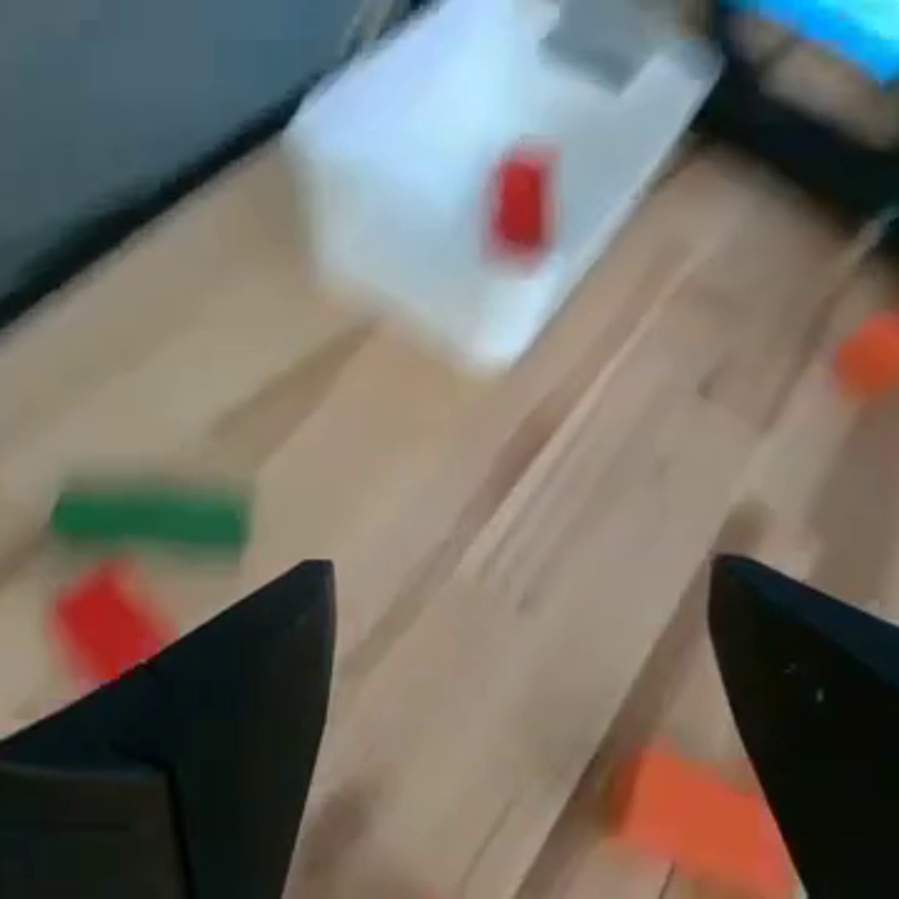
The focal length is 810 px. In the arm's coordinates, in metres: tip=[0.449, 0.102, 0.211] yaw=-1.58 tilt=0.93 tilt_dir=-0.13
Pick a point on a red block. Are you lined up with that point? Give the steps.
Red block: pixel (116, 633)
Where the gripper would land, going straight down: (385, 823)
Gap right in the picture ≈ -0.102 m
Gap up in the picture ≈ 0.055 m
Picture right, in the arm's axes = (cos(yaw), sin(yaw)) = (cos(-1.58), sin(-1.58)) = (-0.009, -1.000)
Picture up, in the arm's axes = (-sin(yaw), cos(yaw)) = (1.000, -0.009)
Move = gap right × picture right + gap up × picture up = -0.102 × (-0.009, -1.000) + 0.055 × (1.000, -0.009) = (0.056, 0.102) m
New position = tip + move = (0.449, 0.102) + (0.056, 0.102) = (0.505, 0.204) m
Length of the move = √(0.056² + 0.102²) = 0.116 m
Lined up (within 0.02 m)? 0.116 ≥ 0.02, so no
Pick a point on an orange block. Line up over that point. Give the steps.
Orange block: pixel (885, 350)
Where the gripper would land, going straight down: (385, 823)
Gap right in the picture ≈ 0.241 m
Gap up in the picture ≈ 0.224 m
Picture right, in the arm's axes = (cos(yaw), sin(yaw)) = (cos(-1.58), sin(-1.58)) = (-0.009, -1.000)
Picture up, in the arm's axes = (-sin(yaw), cos(yaw)) = (1.000, -0.009)
Move = gap right × picture right + gap up × picture up = 0.241 × (-0.009, -1.000) + 0.224 × (1.000, -0.009) = (0.222, -0.243) m
New position = tip + move = (0.449, 0.102) + (0.222, -0.243) = (0.671, -0.141) m
Length of the move = √(0.222² + (-0.243)²) = 0.329 m
Already lined up (within 0.02 m)? 0.329 ≥ 0.02, so no
